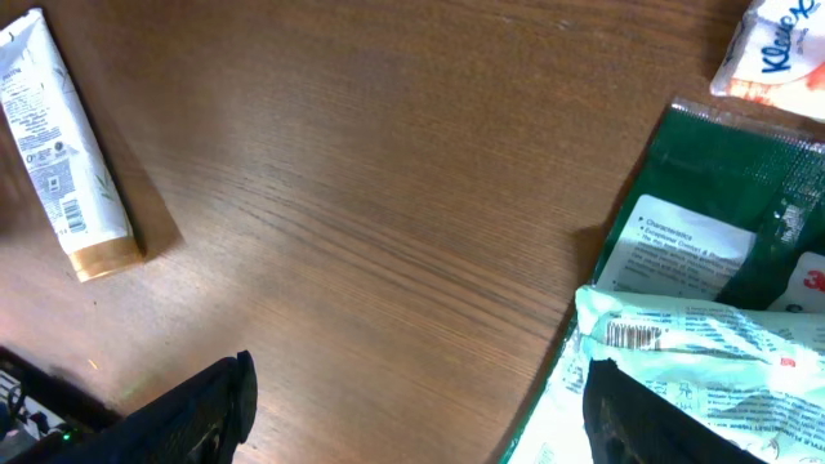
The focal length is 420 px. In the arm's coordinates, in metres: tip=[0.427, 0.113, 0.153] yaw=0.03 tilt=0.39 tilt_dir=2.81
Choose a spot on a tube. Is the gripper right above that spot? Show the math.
Tube: at (44, 111)
Going straight down, the gripper lands at: (512, 217)
Error right in the image ≈ -0.357 m
Error up in the image ≈ 0.056 m
Image right, in the arm's axes = (cos(yaw), sin(yaw)) = (cos(0.03), sin(0.03)) = (1.000, 0.030)
Image up, in the arm's axes = (-sin(yaw), cos(yaw)) = (-0.030, 1.000)
Move = error right * image right + error up * image up = -0.357 * (1.000, 0.030) + 0.056 * (-0.030, 1.000) = (-0.359, 0.045) m
Target = tip + move = (0.427, 0.113) + (-0.359, 0.045) = (0.068, 0.158) m
Length of the move = sqrt((-0.359)^2 + 0.045^2) = 0.362 m
Lined up (within 0.02 m)? 0.362 >= 0.02, so no
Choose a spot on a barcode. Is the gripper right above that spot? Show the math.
Barcode: at (634, 337)
Going straight down, the gripper lands at: (512, 217)
Error right in the image ≈ 0.065 m
Error up in the image ≈ -0.040 m
Image right, in the arm's axes = (cos(yaw), sin(yaw)) = (cos(0.03), sin(0.03)) = (1.000, 0.030)
Image up, in the arm's axes = (-sin(yaw), cos(yaw)) = (-0.030, 1.000)
Move = error right * image right + error up * image up = 0.065 * (1.000, 0.030) + (-0.040) * (-0.030, 1.000) = (0.066, -0.038) m
Target = tip + move = (0.427, 0.113) + (0.066, -0.038) = (0.493, 0.075) m
Length of the move = sqrt(0.066^2 + (-0.038)^2) = 0.076 m
Lined up (within 0.02 m)? 0.076 >= 0.02, so no
